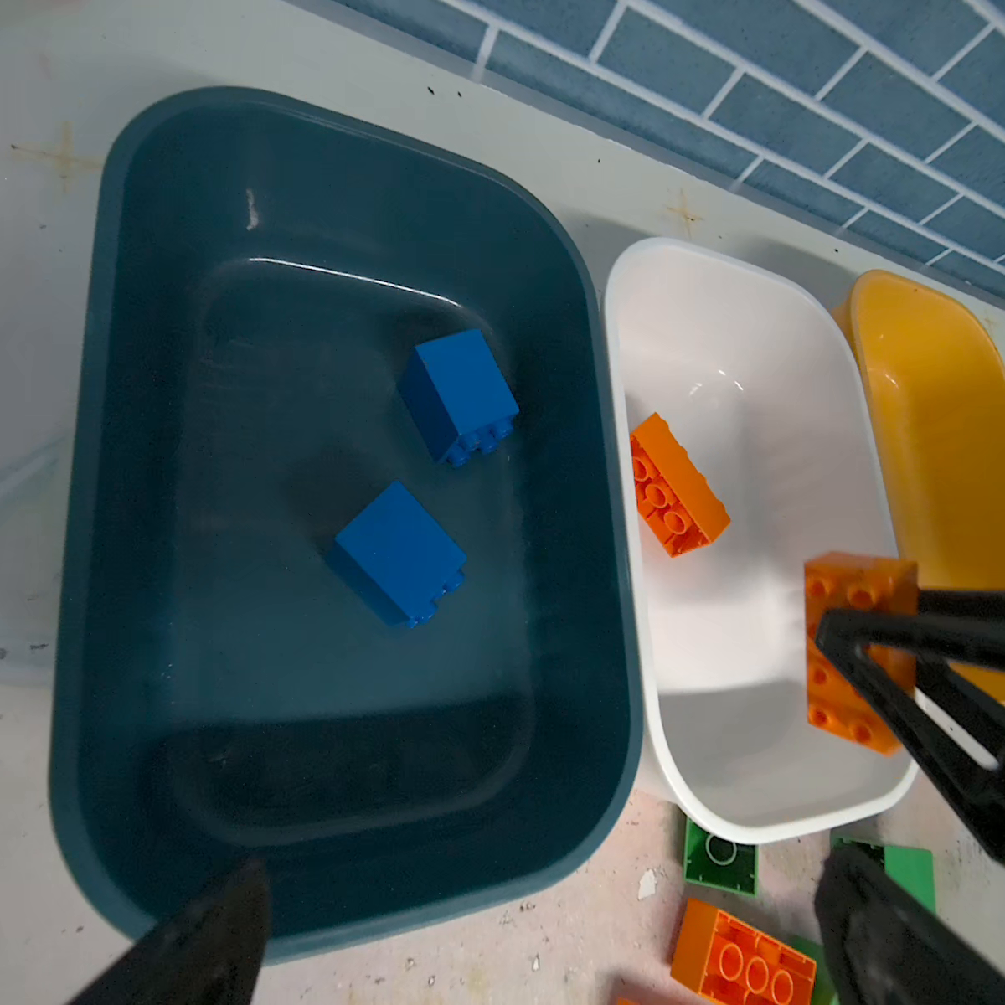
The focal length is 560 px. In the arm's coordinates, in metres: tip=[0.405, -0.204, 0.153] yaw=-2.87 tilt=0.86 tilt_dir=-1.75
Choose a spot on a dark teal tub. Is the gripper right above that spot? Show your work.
Dark teal tub: pixel (413, 762)
Spot straight below the gripper: (366, 791)
Offset right in the image ≈ 0.017 m
Offset up in the image ≈ 0.009 m
Image right, in the arm's axes = (cos(yaw), sin(yaw)) = (cos(-2.87), sin(-2.87)) = (-0.963, -0.268)
Image up, in the arm's axes = (-sin(yaw), cos(yaw)) = (0.268, -0.963)
Move = offset right · image right + offset up · image up = 0.017 · (-0.963, -0.268) + 0.009 · (0.268, -0.963) = (-0.014, -0.013) m
Goal = tip + move = (0.405, -0.204) + (-0.014, -0.013) = (0.391, -0.217) m
Length of the move = √((-0.014)² + (-0.013)²) = 0.019 m
Lined up (within 0.02 m)? 0.019 < 0.02, so yes
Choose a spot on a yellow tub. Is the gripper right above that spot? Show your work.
Yellow tub: pixel (955, 458)
Spot straight below the gripper: (366, 791)
Offset right in the image ≈ 0.371 m
Offset up in the image ≈ 0.184 m
Image right, in the arm's axes = (cos(yaw), sin(yaw)) = (cos(-2.87), sin(-2.87)) = (-0.963, -0.268)
Image up, in the arm's axes = (-sin(yaw), cos(yaw)) = (0.268, -0.963)
Move = offset right · image right + offset up · image up = 0.371 · (-0.963, -0.268) + 0.184 · (0.268, -0.963) = (-0.308, -0.277) m
Goal = tip + move = (0.405, -0.204) + (-0.308, -0.277) = (0.097, -0.481) m
Length of the move = √((-0.308)² + (-0.277)²) = 0.414 m
Lined up (within 0.02 m)? 0.414 ≥ 0.02, so no
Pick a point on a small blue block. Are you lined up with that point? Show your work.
Small blue block: pixel (452, 385)
Spot straight below the gripper: (366, 791)
Offset right in the image ≈ 0.015 m
Offset up in the image ≈ 0.145 m
Image right, in the arm's axes = (cos(yaw), sin(yaw)) = (cos(-2.87), sin(-2.87)) = (-0.963, -0.268)
Image up, in the arm's axes = (-sin(yaw), cos(yaw)) = (0.268, -0.963)
Move = offset right · image right + offset up · image up = 0.015 · (-0.963, -0.268) + 0.145 · (0.268, -0.963) = (0.024, -0.144) m
Goal = tip + move = (0.405, -0.204) + (0.024, -0.144) = (0.429, -0.348) m
Length of the move = √(0.024² + (-0.144)²) = 0.146 m
Lined up (within 0.02 m)? 0.146 ≥ 0.02, so no
